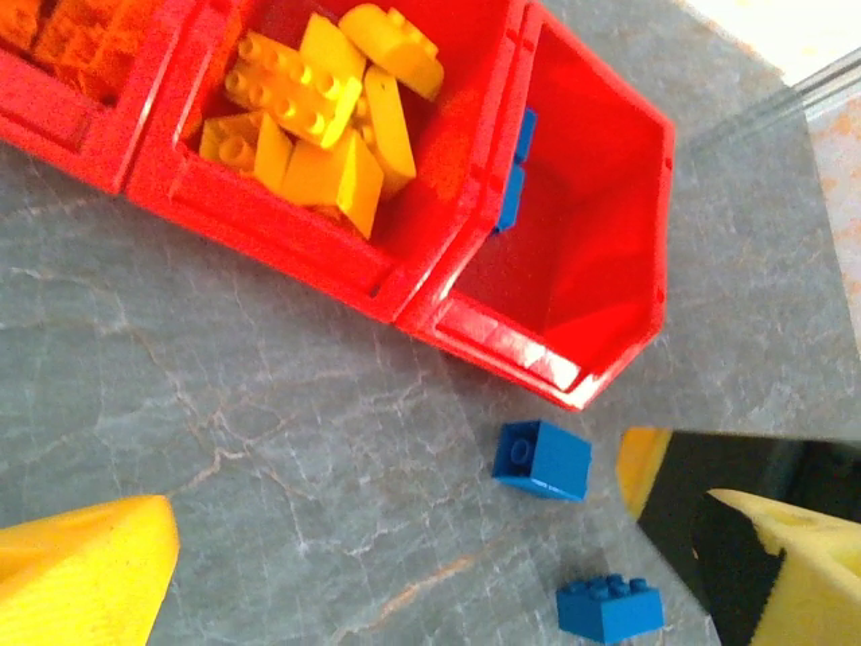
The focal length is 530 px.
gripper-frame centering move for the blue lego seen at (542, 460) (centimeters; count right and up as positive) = (5.7, -10.7)
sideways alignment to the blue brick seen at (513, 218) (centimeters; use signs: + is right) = 4.5
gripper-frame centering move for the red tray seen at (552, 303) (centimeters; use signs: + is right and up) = (7.6, -6.2)
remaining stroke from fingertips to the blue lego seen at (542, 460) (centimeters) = 14.2
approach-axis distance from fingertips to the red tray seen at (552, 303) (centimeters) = 23.9
